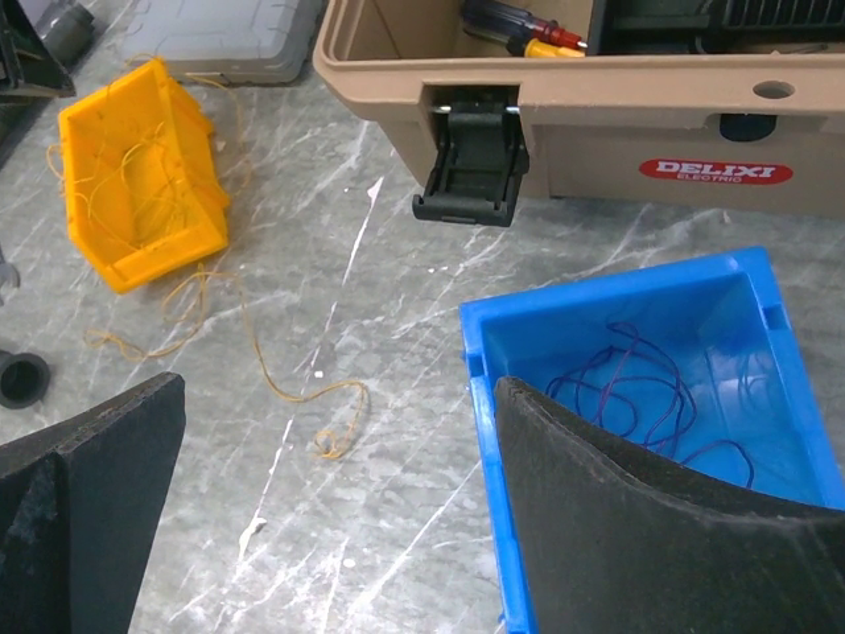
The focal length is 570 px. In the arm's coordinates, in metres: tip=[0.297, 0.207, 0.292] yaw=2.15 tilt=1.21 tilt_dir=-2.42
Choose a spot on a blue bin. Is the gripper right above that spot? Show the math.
Blue bin: pixel (700, 304)
Going straight down, the gripper lands at: (496, 457)
Offset right in the picture: about 0.127 m
Offset up in the picture: about 0.074 m
Picture right, in the arm's axes = (cos(yaw), sin(yaw)) = (cos(2.15), sin(2.15)) = (-0.547, 0.837)
Picture up, in the arm's axes = (-sin(yaw), cos(yaw)) = (-0.837, -0.547)
Move = offset right * picture right + offset up * picture up = 0.127 * (-0.547, 0.837) + 0.074 * (-0.837, -0.547) = (-0.131, 0.066) m
New position = tip + move = (0.297, 0.207) + (-0.131, 0.066) = (0.166, 0.273) m
Length of the move = sqrt((-0.131)^2 + 0.066^2) = 0.147 m
Lined up (within 0.02 m)? 0.147 >= 0.02, so no
